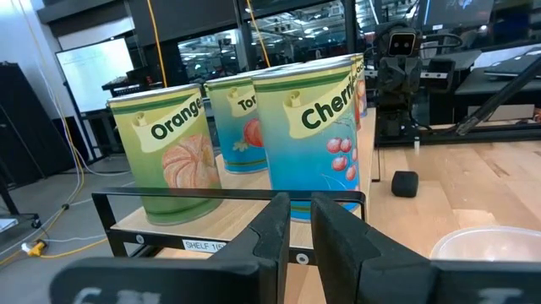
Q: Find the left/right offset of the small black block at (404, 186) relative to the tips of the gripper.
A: Right: 21.6 cm.
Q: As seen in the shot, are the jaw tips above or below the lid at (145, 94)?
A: Below.
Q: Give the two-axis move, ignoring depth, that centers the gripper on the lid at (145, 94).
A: Left: 9.7 cm, up: 3.1 cm.
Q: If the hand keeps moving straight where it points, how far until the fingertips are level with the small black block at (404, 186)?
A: 32.9 cm.
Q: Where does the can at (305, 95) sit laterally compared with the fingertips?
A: Right: 0.8 cm.
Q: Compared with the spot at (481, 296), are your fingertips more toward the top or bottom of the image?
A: Top.
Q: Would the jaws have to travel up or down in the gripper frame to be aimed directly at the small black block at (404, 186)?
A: Down.
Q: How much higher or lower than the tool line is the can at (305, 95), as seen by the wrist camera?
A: Up: 3.3 cm.
